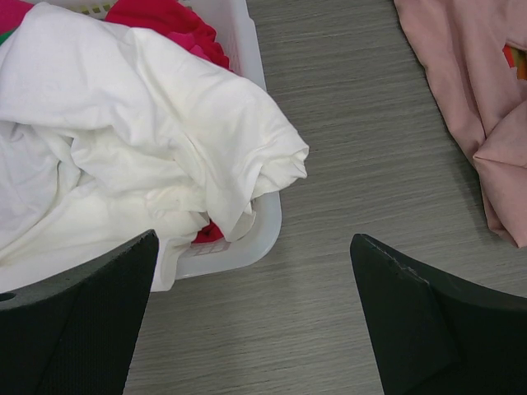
If I push the white garment at pixel (141,140) from its right side, will it move away from the centre or toward the centre of the photo?
Answer:
Away from the centre.
Sliding the white garment at pixel (141,140) straight sideways out of the frame, which way is the longer trip, right or left?
Answer:
Right.
